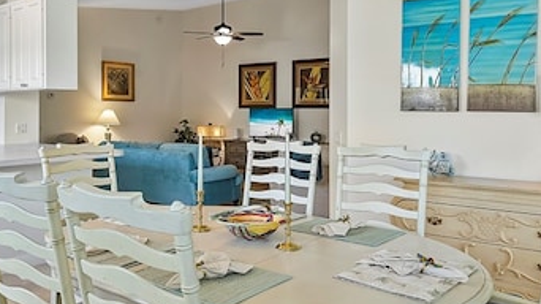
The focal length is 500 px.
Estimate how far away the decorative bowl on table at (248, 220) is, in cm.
212.1
